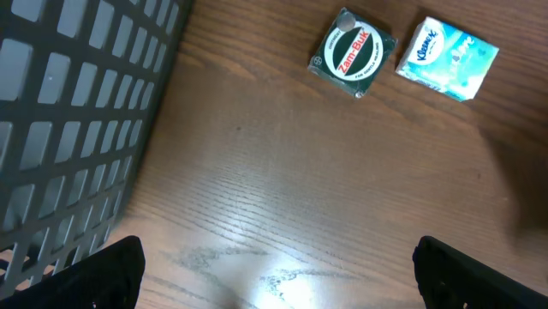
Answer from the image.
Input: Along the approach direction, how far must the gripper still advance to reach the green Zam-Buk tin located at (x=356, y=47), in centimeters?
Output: Approx. 21.1 centimeters.
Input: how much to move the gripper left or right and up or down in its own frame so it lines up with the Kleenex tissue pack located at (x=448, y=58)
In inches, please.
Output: You'd move 6.3 inches to the right and 1.6 inches up.
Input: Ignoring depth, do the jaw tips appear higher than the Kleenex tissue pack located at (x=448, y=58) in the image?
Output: No.
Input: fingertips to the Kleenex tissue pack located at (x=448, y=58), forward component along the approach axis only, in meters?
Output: Approx. 0.201 meters.
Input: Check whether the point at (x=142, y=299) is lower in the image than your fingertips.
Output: Yes.
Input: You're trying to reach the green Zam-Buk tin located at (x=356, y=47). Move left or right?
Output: The answer is right.
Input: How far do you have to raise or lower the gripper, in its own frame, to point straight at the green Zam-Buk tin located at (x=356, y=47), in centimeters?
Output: The up/down move of the end effector in its own frame that lines it up with the green Zam-Buk tin located at (x=356, y=47) is 4.8 centimeters up.
